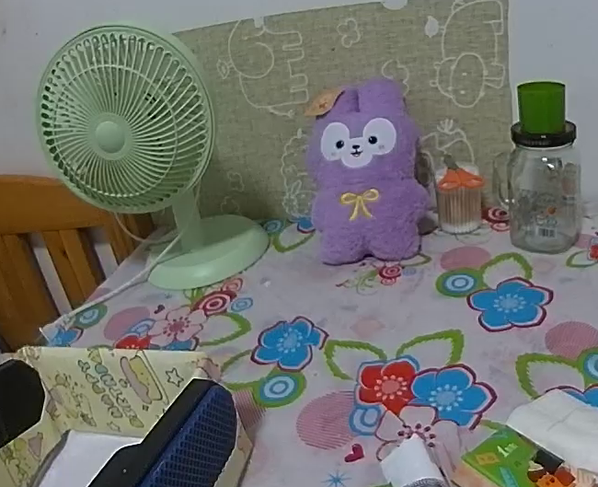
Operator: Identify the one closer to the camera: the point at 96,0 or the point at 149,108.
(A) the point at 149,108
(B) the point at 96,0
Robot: (A)
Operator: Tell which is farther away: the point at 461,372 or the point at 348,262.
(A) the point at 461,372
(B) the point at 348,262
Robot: (B)
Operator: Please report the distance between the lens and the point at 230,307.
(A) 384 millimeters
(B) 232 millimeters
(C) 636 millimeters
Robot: (C)
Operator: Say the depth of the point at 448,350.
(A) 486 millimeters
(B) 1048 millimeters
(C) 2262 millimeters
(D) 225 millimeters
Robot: (A)
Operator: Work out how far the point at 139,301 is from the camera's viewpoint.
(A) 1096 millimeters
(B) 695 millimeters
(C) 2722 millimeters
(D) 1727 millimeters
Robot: (B)
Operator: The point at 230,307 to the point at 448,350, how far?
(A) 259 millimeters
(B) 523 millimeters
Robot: (A)
